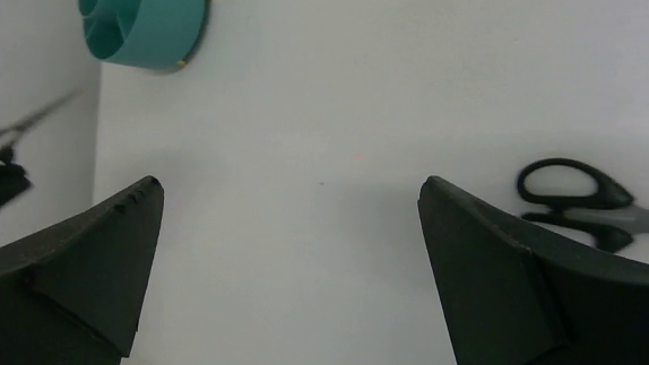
Q: How far should the jaws open to grab the dark scissors handle at pixel <611, 194>?
A: Approximately 0.028 meters
